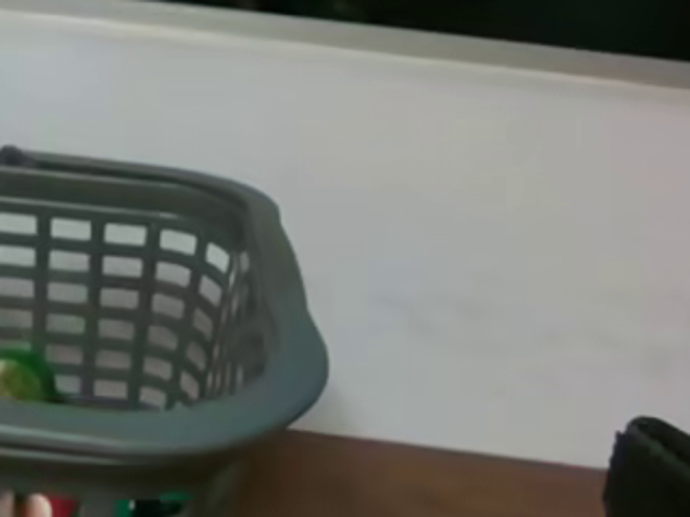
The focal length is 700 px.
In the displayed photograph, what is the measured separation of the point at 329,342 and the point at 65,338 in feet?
0.901

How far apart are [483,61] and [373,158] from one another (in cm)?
11.9

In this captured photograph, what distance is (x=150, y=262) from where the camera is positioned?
1.493 ft

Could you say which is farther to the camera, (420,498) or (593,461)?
(593,461)

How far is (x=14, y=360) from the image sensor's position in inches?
17.60

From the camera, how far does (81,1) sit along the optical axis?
22.00 inches

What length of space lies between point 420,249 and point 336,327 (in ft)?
0.348

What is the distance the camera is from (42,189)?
431 mm

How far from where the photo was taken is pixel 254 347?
29.1 centimetres

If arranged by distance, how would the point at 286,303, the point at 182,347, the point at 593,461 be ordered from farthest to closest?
the point at 593,461 → the point at 182,347 → the point at 286,303

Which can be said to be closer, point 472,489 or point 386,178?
point 386,178

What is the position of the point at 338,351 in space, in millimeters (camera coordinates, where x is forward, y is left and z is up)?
(677, 9, -87)

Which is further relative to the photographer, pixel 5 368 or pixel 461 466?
pixel 461 466

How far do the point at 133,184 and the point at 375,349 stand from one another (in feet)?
1.038

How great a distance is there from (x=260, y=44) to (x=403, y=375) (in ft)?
1.098

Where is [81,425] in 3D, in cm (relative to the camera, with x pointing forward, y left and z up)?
(18.7, 7.3, -4.6)

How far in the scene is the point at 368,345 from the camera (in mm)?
677

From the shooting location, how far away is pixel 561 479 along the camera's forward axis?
28.06 inches

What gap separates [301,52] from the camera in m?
0.576

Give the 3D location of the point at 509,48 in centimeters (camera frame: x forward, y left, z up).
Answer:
(61.3, -13.5, 17.7)

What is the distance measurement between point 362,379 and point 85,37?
1.318 ft

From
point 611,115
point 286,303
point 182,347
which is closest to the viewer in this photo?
point 286,303

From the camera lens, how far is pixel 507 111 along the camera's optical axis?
0.609m
